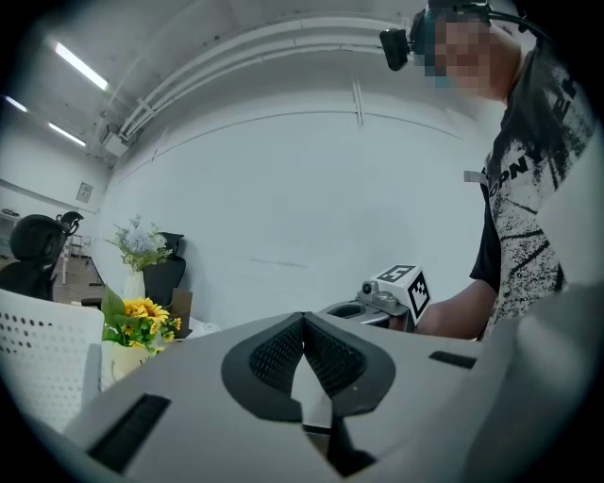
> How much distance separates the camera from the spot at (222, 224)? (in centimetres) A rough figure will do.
82 centimetres
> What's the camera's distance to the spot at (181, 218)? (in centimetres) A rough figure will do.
91 centimetres
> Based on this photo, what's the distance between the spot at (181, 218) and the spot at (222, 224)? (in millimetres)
451 millimetres
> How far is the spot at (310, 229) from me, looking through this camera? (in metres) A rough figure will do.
0.72 metres
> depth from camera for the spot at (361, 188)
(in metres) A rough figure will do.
0.71 metres
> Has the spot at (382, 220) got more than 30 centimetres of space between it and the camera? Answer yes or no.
yes
